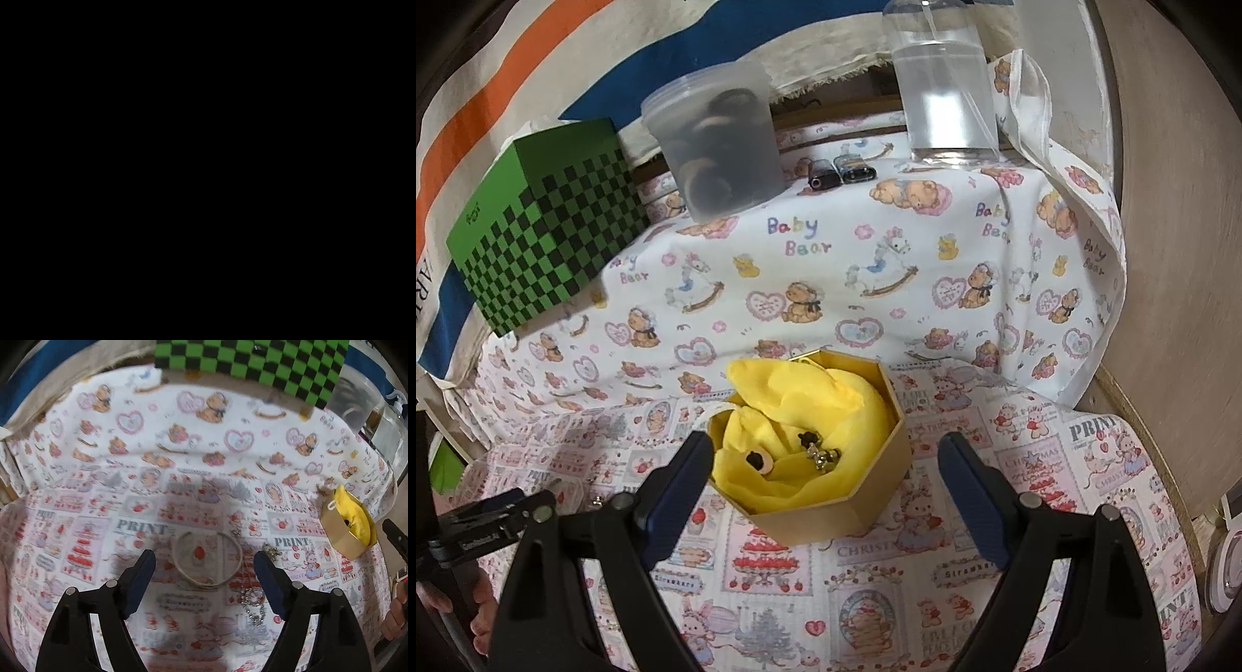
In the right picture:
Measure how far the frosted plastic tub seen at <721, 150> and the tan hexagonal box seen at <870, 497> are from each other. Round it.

22cm

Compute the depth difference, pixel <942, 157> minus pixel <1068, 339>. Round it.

-4cm

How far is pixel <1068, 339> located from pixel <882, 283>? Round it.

20cm

